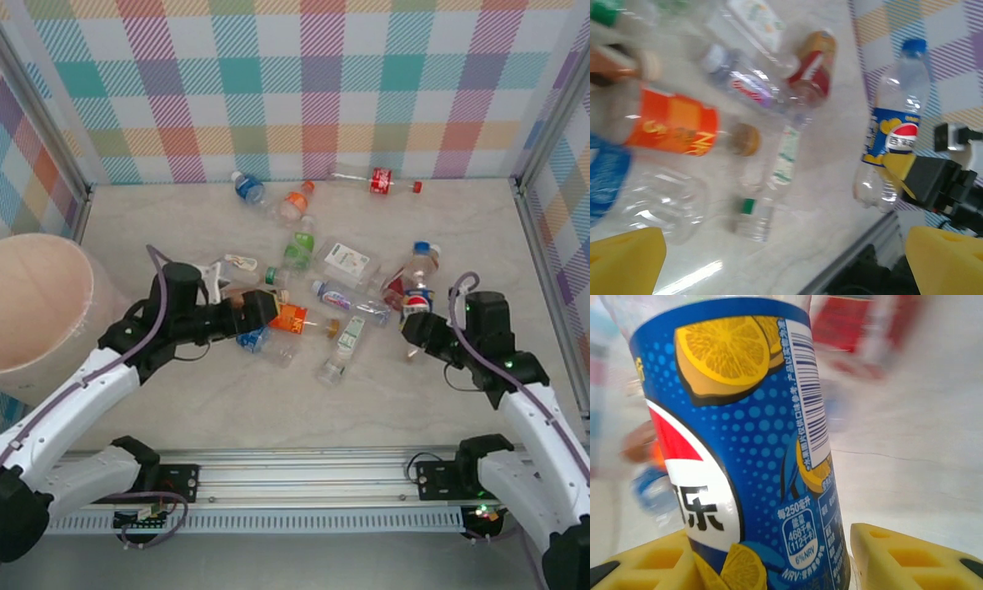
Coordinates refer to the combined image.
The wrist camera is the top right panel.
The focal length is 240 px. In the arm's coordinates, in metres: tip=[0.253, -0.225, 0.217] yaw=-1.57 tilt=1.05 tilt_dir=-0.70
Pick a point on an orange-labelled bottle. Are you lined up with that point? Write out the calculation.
Orange-labelled bottle: at (673, 131)
Where the gripper would land, going straight down: (623, 225)
Offset right in the picture ≈ 0.010 m
Offset up in the picture ≈ 0.080 m
Picture right, in the arm's axes = (cos(yaw), sin(yaw)) = (cos(-1.57), sin(-1.57)) = (0.001, -1.000)
Picture up, in the arm's axes = (-sin(yaw), cos(yaw)) = (1.000, 0.001)
Move = offset right × picture right + offset up × picture up = 0.010 × (0.001, -1.000) + 0.080 × (1.000, 0.001) = (0.080, -0.010) m
Goal = tip + move = (0.253, -0.225) + (0.080, -0.010) = (0.333, -0.235) m
Length of the move = √(0.080² + (-0.010)²) = 0.081 m
Lined up (within 0.02 m)? 0.081 ≥ 0.02, so no
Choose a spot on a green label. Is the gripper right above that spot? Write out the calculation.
Green label: at (786, 155)
Where the gripper would land, going straight down: (623, 225)
Offset right in the picture ≈ 0.153 m
Offset up in the picture ≈ 0.084 m
Picture right, in the arm's axes = (cos(yaw), sin(yaw)) = (cos(-1.57), sin(-1.57)) = (0.001, -1.000)
Picture up, in the arm's axes = (-sin(yaw), cos(yaw)) = (1.000, 0.001)
Move = offset right × picture right + offset up × picture up = 0.153 × (0.001, -1.000) + 0.084 × (1.000, 0.001) = (0.084, -0.153) m
Goal = tip + move = (0.253, -0.225) + (0.084, -0.153) = (0.337, -0.378) m
Length of the move = √(0.084² + (-0.153)²) = 0.175 m
Lined up (within 0.02 m)? 0.175 ≥ 0.02, so no
